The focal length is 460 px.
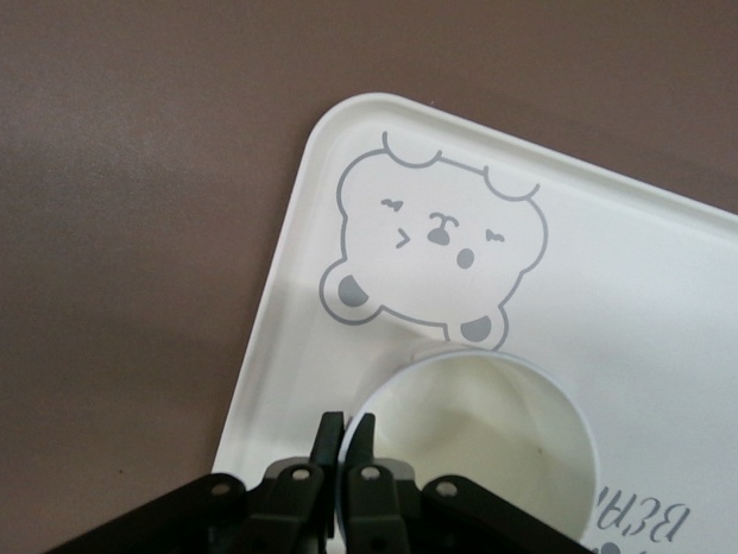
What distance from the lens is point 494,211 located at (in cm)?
21.9

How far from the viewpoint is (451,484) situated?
0.361ft

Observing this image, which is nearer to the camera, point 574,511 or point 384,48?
point 574,511

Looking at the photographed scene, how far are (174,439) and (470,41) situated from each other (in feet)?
0.775

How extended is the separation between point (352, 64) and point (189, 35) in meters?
0.074

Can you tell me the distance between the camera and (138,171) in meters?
0.211

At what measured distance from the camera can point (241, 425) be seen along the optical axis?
0.218 meters

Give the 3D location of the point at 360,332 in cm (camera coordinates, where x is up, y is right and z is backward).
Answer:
(-2.6, -0.4, -22.0)

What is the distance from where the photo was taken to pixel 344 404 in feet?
0.731

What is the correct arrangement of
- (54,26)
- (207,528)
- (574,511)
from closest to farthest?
(207,528), (574,511), (54,26)

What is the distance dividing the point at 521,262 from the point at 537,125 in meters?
0.066

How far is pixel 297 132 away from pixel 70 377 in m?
0.156

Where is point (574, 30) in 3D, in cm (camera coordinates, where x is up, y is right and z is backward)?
(11.8, 9.8, -21.8)

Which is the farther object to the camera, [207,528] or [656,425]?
[656,425]

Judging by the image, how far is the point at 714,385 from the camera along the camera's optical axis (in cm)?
23.6

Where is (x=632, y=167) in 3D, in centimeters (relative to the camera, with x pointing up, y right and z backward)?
(5.5, 13.1, -22.6)

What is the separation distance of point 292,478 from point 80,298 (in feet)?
0.509

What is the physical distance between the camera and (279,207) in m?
0.216

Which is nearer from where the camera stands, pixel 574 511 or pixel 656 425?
pixel 574 511

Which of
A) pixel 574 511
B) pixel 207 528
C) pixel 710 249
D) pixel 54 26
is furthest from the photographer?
pixel 710 249

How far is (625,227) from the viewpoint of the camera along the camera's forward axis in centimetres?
22.4

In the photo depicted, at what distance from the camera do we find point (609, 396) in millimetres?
232

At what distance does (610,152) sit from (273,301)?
0.178 m
